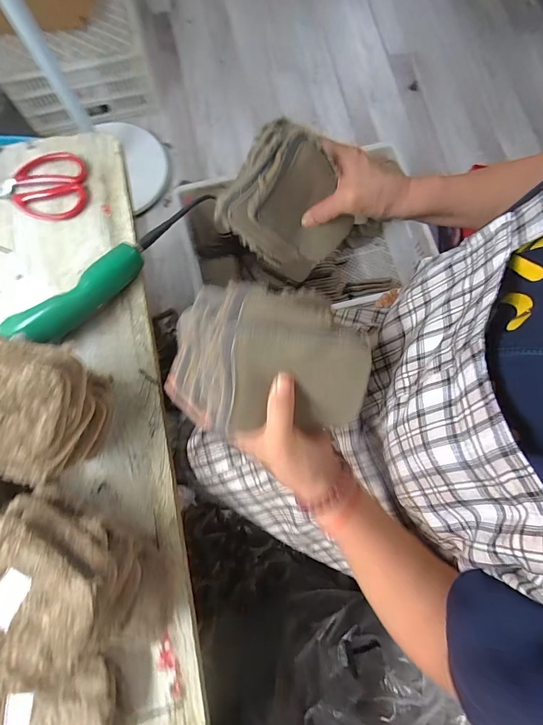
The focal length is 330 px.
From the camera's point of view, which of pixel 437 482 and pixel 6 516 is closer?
pixel 437 482

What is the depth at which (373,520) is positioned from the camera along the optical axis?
0.290 meters

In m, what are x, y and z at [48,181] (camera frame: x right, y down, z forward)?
(-0.313, -0.254, 0.462)

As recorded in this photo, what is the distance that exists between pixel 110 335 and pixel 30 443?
0.561 ft

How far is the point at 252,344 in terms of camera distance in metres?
0.243

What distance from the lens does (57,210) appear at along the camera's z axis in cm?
46.2

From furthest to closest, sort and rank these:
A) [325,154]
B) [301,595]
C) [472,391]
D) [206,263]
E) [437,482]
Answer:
1. [206,263]
2. [301,595]
3. [325,154]
4. [437,482]
5. [472,391]

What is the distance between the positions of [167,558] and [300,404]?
0.240 metres

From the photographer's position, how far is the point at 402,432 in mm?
257

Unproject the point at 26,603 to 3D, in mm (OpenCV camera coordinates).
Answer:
(-201, 197, 270)

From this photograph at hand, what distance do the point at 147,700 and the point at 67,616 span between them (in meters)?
0.184

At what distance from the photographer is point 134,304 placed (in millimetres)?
434

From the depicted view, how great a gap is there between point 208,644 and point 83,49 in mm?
1567

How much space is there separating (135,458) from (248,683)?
0.587 m

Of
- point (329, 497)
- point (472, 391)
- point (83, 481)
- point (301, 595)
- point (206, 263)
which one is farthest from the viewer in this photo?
point (206, 263)

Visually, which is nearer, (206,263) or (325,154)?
(325,154)

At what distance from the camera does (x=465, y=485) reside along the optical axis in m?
0.203

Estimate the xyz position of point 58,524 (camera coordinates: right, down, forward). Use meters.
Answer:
(-0.195, 0.148, 0.300)

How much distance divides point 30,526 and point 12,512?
2.9cm

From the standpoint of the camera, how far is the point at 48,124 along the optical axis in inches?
41.89

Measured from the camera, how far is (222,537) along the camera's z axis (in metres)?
0.820

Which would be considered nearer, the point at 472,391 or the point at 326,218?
the point at 472,391

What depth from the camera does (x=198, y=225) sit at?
0.851 meters
